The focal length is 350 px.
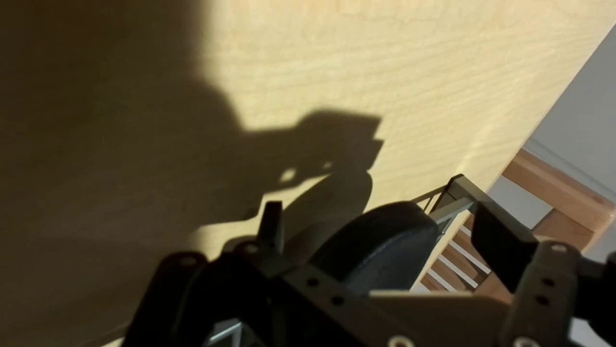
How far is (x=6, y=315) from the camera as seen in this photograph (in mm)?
127

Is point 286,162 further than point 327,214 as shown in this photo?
No

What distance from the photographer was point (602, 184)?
4.981 ft

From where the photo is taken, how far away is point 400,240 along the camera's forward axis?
169 mm

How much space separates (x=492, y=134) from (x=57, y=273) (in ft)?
0.964

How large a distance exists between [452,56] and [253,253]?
0.461 ft

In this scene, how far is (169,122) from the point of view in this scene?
113mm

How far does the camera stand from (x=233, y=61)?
0.111m

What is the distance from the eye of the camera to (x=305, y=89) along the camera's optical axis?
13.7 centimetres

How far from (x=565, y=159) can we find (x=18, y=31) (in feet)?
6.375

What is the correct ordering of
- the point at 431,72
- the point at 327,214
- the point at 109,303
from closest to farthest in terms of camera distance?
the point at 109,303, the point at 431,72, the point at 327,214

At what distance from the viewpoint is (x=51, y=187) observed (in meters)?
0.105

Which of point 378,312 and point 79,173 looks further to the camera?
point 79,173

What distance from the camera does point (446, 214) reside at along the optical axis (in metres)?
0.274

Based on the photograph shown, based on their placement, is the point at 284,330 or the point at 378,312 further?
the point at 284,330

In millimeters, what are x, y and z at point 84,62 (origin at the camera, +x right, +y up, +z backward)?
(-56, 28, -88)

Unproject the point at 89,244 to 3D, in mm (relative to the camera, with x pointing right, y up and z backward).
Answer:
(-79, -25, -127)

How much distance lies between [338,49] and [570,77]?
0.893ft

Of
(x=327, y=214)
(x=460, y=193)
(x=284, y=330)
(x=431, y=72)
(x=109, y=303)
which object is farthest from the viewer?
(x=460, y=193)

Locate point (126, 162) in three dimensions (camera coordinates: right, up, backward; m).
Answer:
(-0.059, 0.004, -0.113)

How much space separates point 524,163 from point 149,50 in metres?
0.456

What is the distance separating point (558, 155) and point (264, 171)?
6.094ft

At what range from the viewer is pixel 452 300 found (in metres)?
0.094
